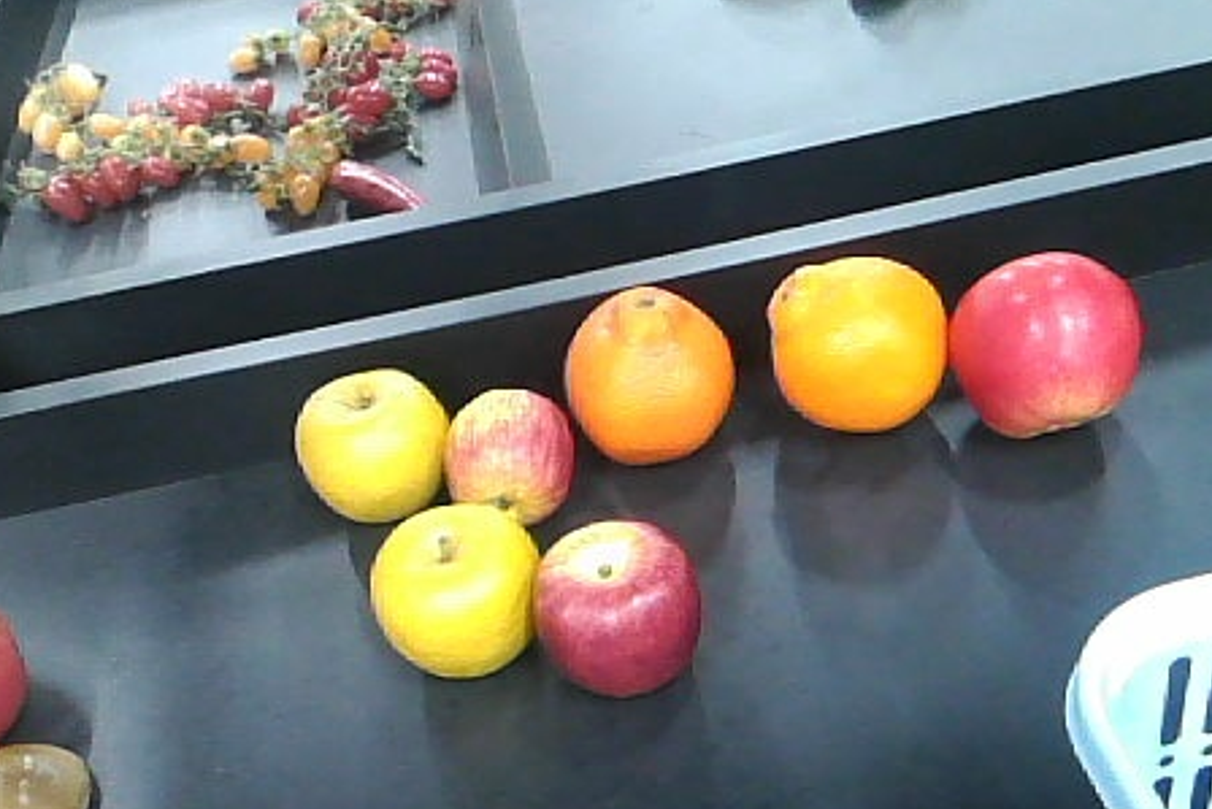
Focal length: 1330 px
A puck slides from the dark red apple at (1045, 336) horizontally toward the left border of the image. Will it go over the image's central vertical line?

Yes

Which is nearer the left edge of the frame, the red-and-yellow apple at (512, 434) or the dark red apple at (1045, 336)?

The red-and-yellow apple

